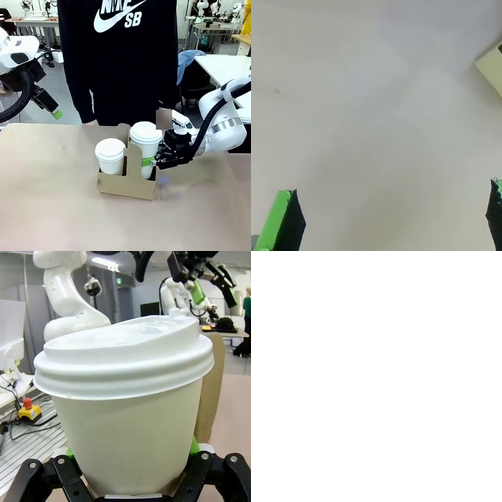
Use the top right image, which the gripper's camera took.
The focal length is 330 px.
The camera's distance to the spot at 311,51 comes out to 394 millimetres.
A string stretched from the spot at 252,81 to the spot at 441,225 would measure 295 millimetres.
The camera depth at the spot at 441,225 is 396 millimetres.
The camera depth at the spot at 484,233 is 395 millimetres.
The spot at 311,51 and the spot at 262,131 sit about 116 millimetres from each other.
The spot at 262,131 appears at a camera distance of 399 millimetres.
